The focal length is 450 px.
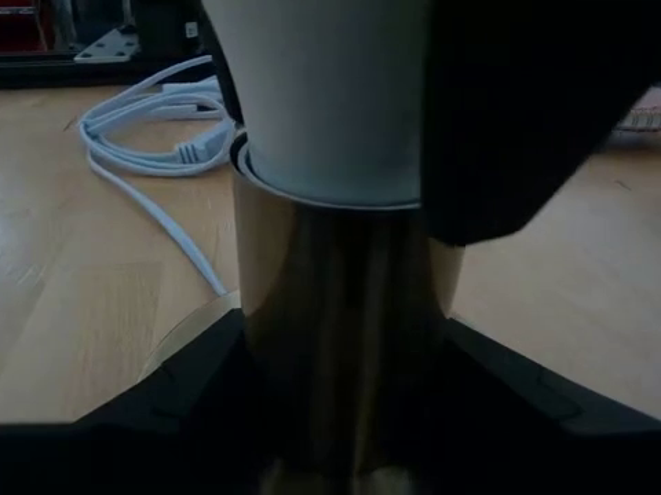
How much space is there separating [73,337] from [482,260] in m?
0.166

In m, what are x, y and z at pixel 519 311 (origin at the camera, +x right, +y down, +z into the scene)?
(0.071, 0.024, 0.173)

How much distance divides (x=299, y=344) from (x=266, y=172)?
0.094ft

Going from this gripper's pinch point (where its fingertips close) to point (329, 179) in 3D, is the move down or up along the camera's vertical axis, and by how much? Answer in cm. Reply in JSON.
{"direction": "up", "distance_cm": 2.9}

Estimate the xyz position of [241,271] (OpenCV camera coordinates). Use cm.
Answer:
(-1.5, 0.4, 7.6)

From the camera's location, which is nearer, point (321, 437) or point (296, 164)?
point (296, 164)

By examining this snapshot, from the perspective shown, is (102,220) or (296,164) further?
(102,220)

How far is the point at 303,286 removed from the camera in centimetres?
6.7

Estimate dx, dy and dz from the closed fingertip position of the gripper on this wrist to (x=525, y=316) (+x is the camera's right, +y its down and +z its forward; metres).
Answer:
(0.071, 0.006, 0.060)

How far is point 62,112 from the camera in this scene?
1.164 ft

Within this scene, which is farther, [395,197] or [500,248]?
[500,248]

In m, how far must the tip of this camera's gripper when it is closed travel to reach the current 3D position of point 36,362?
0.104

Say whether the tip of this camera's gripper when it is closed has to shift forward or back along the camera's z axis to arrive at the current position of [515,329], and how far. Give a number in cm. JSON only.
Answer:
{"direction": "forward", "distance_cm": 5.5}

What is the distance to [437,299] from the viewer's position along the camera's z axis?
0.074 m

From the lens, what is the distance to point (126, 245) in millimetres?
197

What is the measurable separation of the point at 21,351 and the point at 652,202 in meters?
0.304

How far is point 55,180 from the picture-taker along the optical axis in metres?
0.249

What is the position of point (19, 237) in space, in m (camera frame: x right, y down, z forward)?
(-0.149, -0.005, 0.200)

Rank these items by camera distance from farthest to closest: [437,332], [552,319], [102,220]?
1. [102,220]
2. [552,319]
3. [437,332]

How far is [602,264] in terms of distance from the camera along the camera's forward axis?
20.2 centimetres

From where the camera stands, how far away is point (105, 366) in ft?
0.455

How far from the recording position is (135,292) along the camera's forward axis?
0.561 feet

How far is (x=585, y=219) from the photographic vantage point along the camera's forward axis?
0.235m

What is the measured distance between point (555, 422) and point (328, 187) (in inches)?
1.70

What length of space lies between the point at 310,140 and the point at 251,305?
32 mm

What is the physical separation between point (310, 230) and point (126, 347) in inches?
4.51

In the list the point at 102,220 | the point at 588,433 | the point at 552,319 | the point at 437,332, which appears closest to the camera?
the point at 588,433
